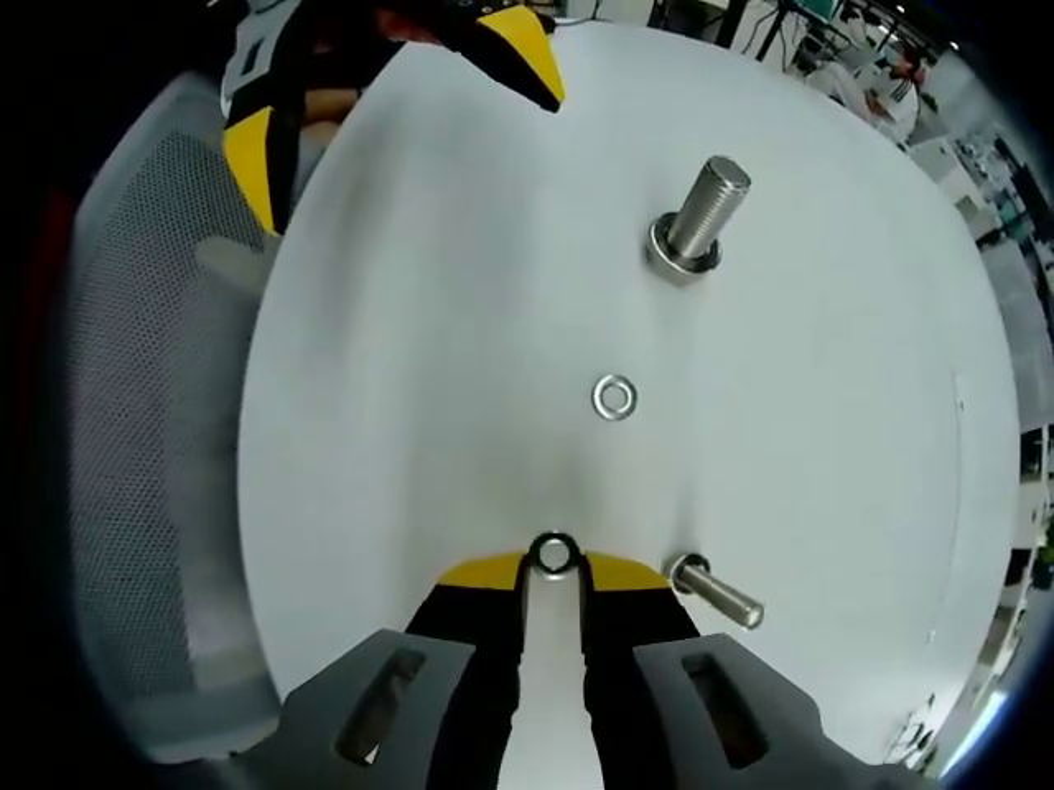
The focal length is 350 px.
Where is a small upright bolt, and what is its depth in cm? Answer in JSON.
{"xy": [718, 594], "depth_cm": 9.7}
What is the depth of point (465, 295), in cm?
15.4
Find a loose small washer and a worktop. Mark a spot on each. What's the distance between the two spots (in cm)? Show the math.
Loose small washer: at (615, 399), depth ≈ 14.6 cm
Worktop: at (412, 328), depth ≈ 15.2 cm
Difference in the image plane ≈ 9.6 cm
Depth difference = 15.2 − 14.6 = 0.6 cm
Straight-line distance = √(difference in the image plane² + depth difference²) = √(9.6² + 0.6²) = 9.6 cm
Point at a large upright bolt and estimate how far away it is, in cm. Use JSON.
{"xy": [702, 214], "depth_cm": 11.2}
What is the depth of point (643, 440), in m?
0.143
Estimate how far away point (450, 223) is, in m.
0.161
